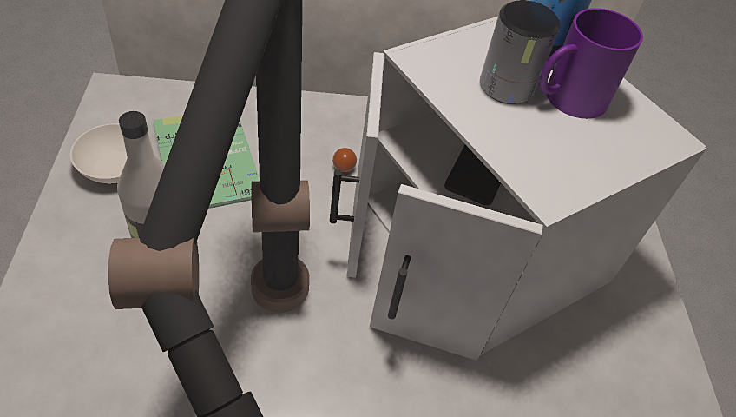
Operator: How much distance separates the camera from the mug @ (x=591, y=62)?
Robot: 30.5 inches
Operator: Estimate the distance between the camera and the ball @ (x=345, y=160).
Robot: 44.1 inches
Operator: Point (x=64, y=246) and the ball @ (x=345, y=160): distance?
Robot: 18.3 inches
Operator: Give me the depth of point (x=454, y=195).
Robot: 36.7 inches
Operator: Guess how far the can @ (x=518, y=51) is from the lens.
Robot: 30.5 inches
